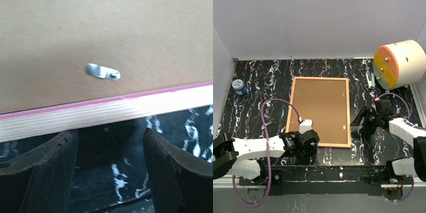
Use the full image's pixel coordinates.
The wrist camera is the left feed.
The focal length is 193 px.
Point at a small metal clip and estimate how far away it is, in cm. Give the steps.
Location: (102, 71)
Opposite edges: (85, 67), (120, 77)
Size in the image = sqrt((120 - 85)^2 + (77 - 67)^2) = 36 px
True size: about 2.6 cm
Distance = focal length * true size / size in the image = 193 * 2.6 / 36 = 13.9 cm
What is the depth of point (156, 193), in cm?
10.3
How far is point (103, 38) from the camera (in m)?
0.131
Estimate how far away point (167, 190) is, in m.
0.083
